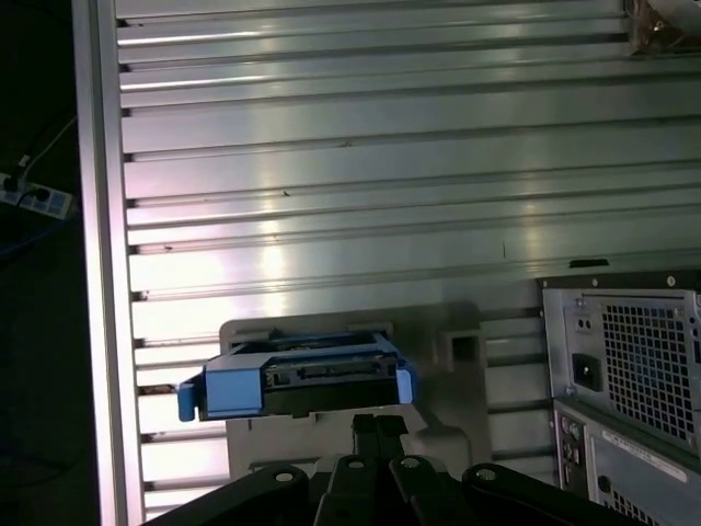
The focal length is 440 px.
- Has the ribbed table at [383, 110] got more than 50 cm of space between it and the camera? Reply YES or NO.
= NO.
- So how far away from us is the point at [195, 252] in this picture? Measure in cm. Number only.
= 37.2
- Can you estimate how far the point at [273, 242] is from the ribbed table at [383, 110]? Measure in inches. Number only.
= 5.9
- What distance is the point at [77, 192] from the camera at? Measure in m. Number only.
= 1.191
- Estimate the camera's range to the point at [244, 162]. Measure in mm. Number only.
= 376
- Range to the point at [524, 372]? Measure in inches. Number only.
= 14.7
